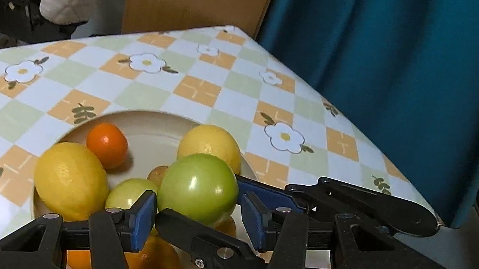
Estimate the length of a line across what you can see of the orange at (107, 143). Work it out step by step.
Real size: about 4.0 cm
Edges: (94, 127), (123, 162)
Size in pixels = sqrt((123 - 94)^2 + (162 - 127)^2) = 45 px
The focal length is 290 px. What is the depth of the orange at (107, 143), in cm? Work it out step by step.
Distance = focal length * real size / size in pixels = 290 * 4.0 / 45 = 25.8 cm
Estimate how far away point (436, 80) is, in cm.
35.8
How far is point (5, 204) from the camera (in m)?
0.200
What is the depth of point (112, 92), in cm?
34.4
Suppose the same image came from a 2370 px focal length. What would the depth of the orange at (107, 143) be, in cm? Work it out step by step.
Distance = focal length * real size / size in pixels = 2370 * 4.0 / 45 = 210.7 cm
